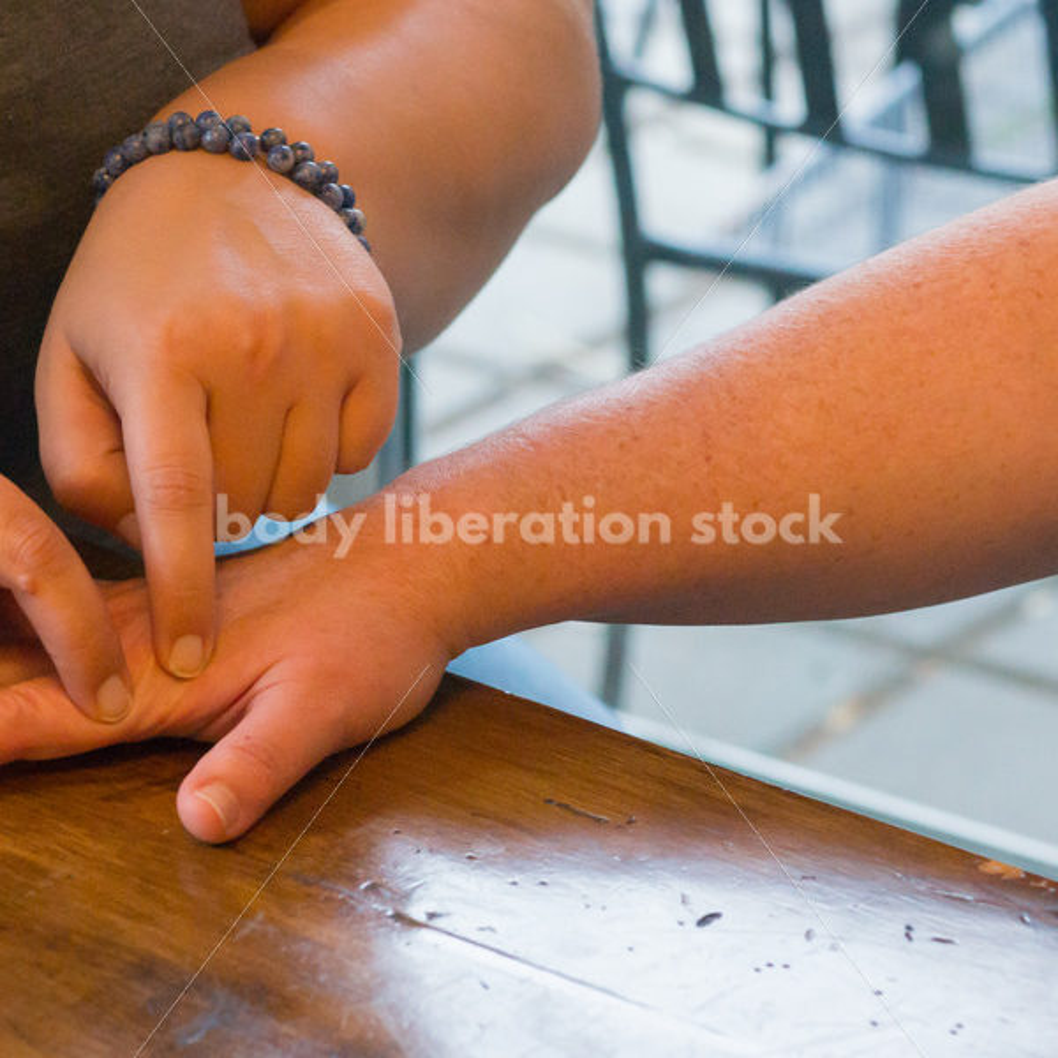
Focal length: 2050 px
camera to the beaded bracelet distance pls
(Unit: cm) Roughly is fine. Just the number. Answer: 54
